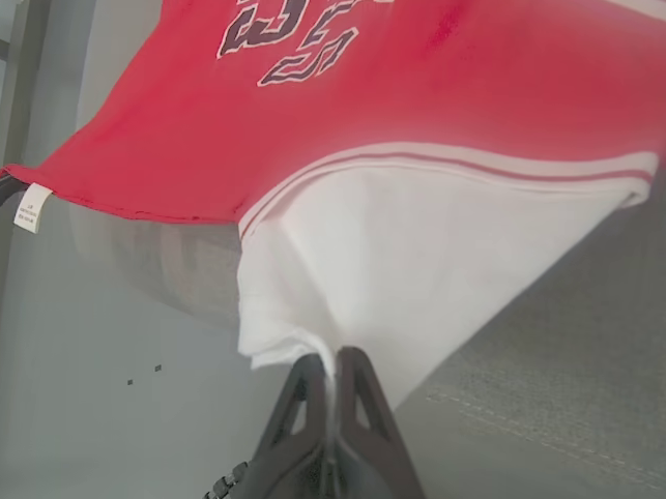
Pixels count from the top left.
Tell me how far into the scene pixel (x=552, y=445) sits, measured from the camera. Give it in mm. 204 mm
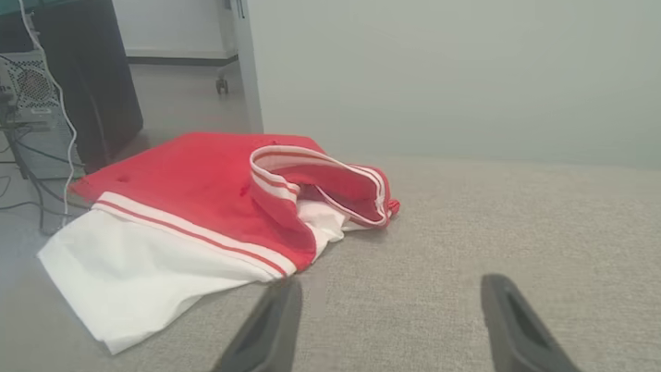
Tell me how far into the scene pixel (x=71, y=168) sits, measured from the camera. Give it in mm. 1341 mm
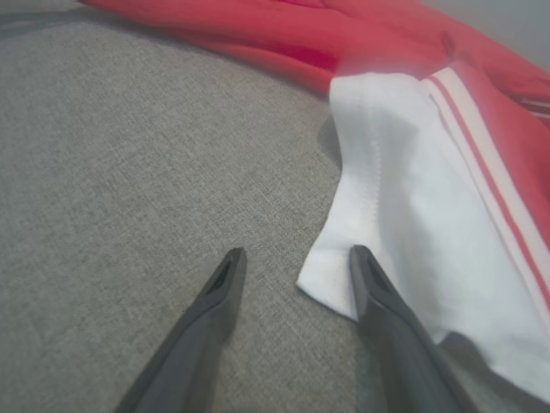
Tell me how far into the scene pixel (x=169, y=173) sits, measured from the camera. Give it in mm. 113 mm
